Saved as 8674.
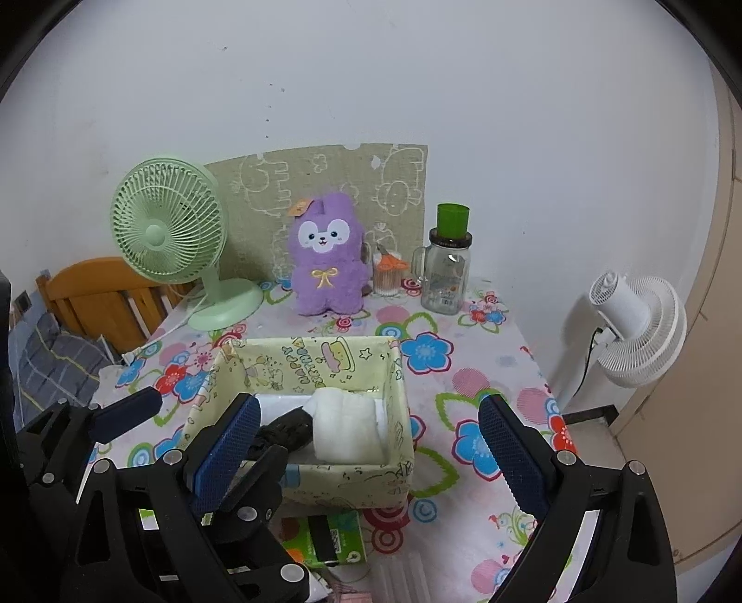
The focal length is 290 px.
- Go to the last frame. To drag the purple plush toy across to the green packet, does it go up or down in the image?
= down
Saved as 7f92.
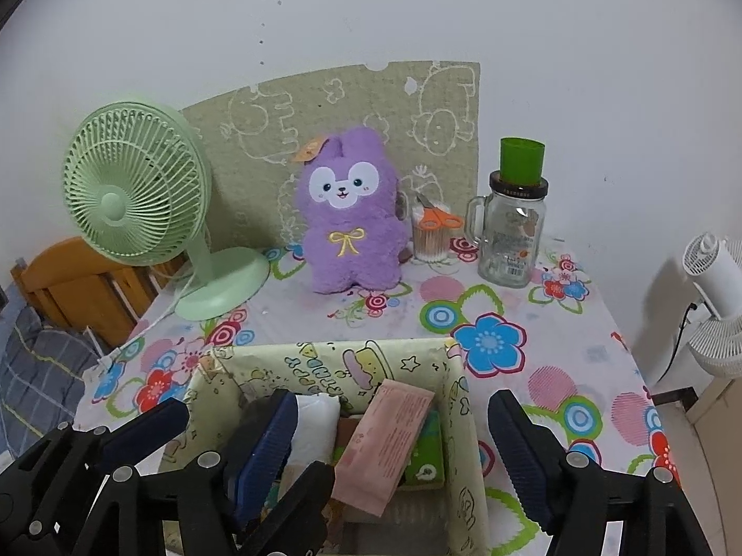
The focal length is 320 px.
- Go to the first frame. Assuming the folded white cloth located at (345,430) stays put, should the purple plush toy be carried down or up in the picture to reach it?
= down
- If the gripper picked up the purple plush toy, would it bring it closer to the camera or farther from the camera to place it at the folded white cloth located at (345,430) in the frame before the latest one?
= closer
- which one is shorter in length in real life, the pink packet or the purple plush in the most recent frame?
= pink packet
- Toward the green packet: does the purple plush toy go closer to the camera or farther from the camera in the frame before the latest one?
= closer
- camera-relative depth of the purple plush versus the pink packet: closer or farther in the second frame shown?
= farther
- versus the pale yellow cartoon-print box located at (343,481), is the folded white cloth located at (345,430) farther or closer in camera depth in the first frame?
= farther
